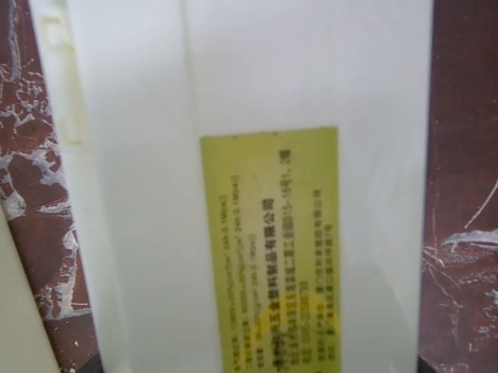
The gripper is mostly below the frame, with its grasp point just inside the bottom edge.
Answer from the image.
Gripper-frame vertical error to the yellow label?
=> up 66 mm
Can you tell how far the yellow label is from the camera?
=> about 58 mm
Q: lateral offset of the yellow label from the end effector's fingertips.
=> right 3 mm
